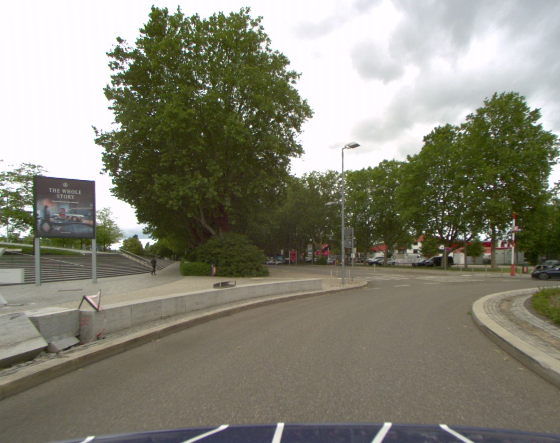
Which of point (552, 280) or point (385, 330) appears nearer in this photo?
point (385, 330)

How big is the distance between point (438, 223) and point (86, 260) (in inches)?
1859

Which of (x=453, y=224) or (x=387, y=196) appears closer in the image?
(x=453, y=224)

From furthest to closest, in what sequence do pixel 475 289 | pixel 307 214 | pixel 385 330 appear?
1. pixel 307 214
2. pixel 475 289
3. pixel 385 330

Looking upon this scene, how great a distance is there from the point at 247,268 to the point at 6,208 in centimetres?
2768

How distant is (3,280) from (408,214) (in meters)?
43.1

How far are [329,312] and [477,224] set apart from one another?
1329 inches

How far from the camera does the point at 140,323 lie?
23.0 feet

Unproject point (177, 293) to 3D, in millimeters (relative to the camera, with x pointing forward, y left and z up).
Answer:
(14020, 4622, -3284)

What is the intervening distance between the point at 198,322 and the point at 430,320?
21.9 ft

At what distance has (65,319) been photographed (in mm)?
5694

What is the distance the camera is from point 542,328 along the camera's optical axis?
279 inches

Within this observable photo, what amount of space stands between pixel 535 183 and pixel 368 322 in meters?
37.3

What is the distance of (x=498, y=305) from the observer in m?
10.9

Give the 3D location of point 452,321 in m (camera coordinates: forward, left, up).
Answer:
(8.81, -4.97, -2.88)

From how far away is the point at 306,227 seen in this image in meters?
69.2

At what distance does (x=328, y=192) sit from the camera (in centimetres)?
6648

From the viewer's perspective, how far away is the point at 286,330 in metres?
8.10

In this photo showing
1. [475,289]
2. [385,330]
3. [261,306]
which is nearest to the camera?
[385,330]

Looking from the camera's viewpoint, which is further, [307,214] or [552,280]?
[307,214]

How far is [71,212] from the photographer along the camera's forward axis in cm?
1949

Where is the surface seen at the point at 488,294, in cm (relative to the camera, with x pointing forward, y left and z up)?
(1590, -1072, -379)

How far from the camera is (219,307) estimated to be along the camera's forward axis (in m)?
10.0
